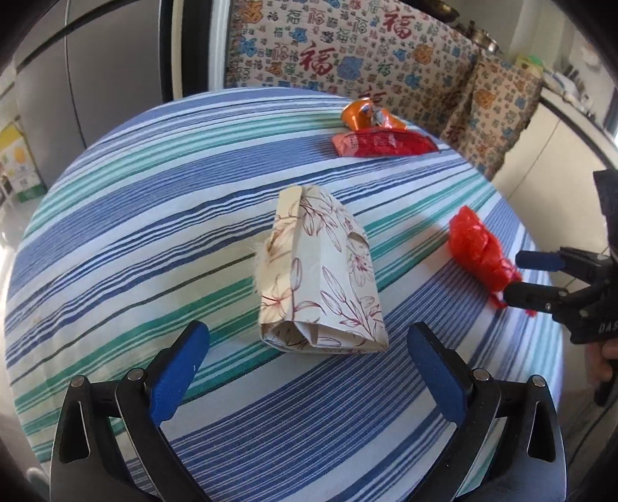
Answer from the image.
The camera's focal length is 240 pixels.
**Question:** Does the striped round table @ <154, 216> appear deeper in the image than the floral paper bag @ <321, 270>?
**Answer:** Yes

**Question:** Depth comparison between the point at <197, 118> and the point at <118, 270>: which is farther?
**Answer:** The point at <197, 118>

**Question:** Now find how far the striped round table @ <154, 216> is from the floral paper bag @ <321, 270>. Roughly is fine. Say it as you would aloud.
**Answer:** Thirteen centimetres

**Question:** So is the point at <275, 141> further from the camera than 41 centimetres, would you say?
**Answer:** No

**Question:** How far away does the point at <141, 238> sit from the point where this was shot? Roughly is fine. Say it as you would aloud.
**Answer:** Thirteen centimetres

**Question:** How much more distant from the viewpoint is the point at <211, 92> than the point at <376, 202>? Roughly is fine. Say it as you would aloud.
**Answer:** Eleven centimetres

**Question:** what depth is the point at <488, 304> at
Roughly is fine. Say it as you would aloud.
**Answer:** Sixteen centimetres

**Question:** Between the point at <488, 304> and the point at <197, 118>, how far is it? Roughly is fine. Say it as you would aloud.
**Answer:** Thirty-seven centimetres

